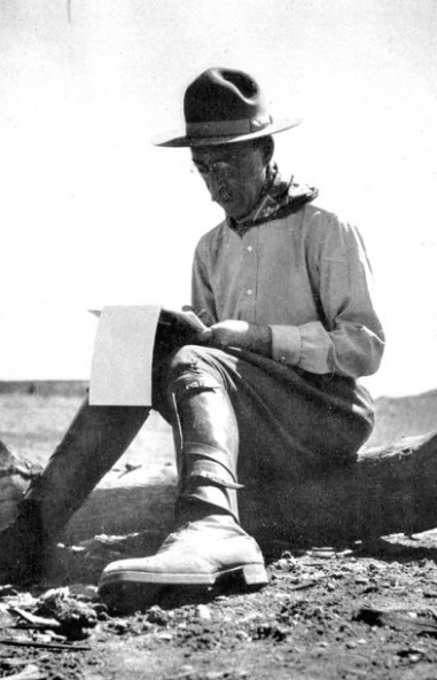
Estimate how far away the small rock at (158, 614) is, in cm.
285.0
